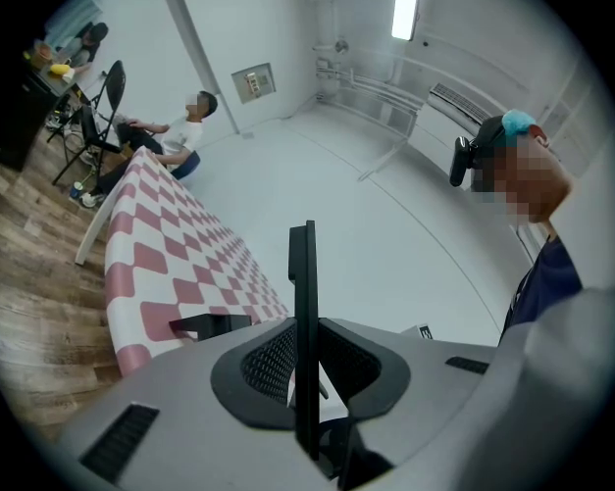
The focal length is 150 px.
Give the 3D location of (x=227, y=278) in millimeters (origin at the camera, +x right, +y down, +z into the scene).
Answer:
(-301, 126, 509)

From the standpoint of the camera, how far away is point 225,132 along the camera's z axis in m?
1.617

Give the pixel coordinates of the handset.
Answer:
(303,277)

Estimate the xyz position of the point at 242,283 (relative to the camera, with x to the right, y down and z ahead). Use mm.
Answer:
(-288, 171, 618)

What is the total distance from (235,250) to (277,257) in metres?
0.381

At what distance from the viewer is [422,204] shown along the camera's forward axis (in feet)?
4.064

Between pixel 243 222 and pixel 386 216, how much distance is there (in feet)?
4.278

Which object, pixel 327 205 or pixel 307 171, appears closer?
pixel 327 205

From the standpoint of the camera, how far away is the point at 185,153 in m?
0.909

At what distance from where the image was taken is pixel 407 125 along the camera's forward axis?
136.8cm

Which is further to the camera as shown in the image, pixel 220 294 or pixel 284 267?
pixel 284 267

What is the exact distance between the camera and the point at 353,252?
113.1 cm

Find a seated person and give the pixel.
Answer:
[174,135]

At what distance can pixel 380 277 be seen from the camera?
1046 millimetres

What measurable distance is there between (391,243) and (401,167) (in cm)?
101.9

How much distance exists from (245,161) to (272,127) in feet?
2.671

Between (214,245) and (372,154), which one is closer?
(214,245)

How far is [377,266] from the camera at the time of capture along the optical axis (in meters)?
1.079

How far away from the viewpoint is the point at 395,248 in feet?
3.647
